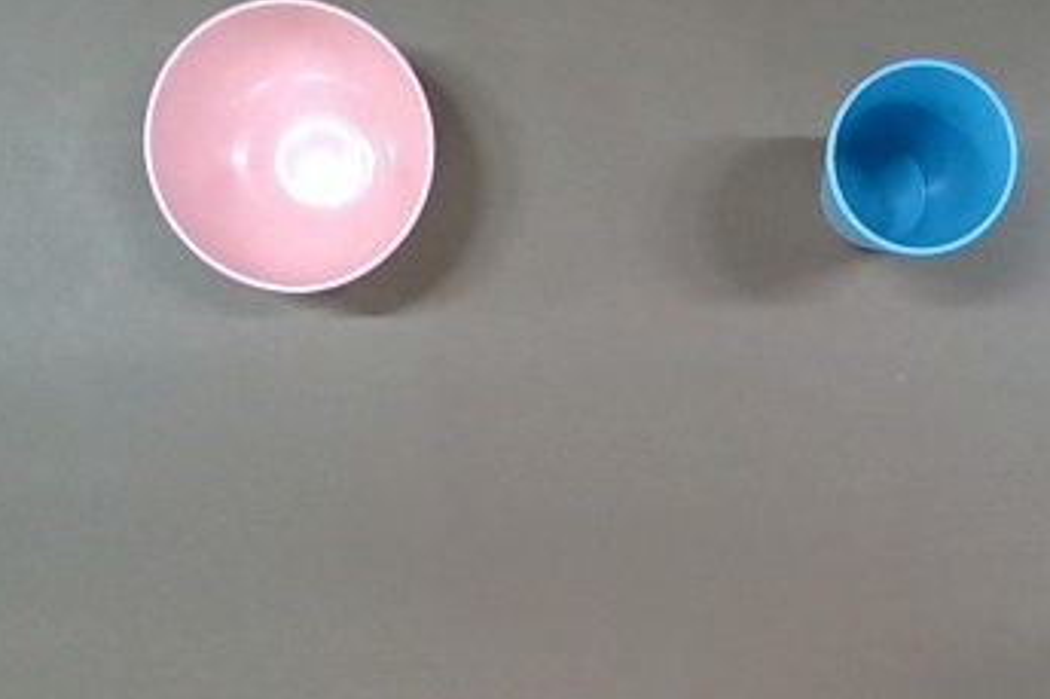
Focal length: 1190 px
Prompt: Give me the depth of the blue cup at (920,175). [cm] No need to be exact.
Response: It's roughly 61 cm from the lens.

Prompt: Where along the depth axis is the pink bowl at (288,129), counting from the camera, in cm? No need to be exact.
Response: Estimated at 58 cm.

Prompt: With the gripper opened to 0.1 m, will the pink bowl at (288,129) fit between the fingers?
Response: no

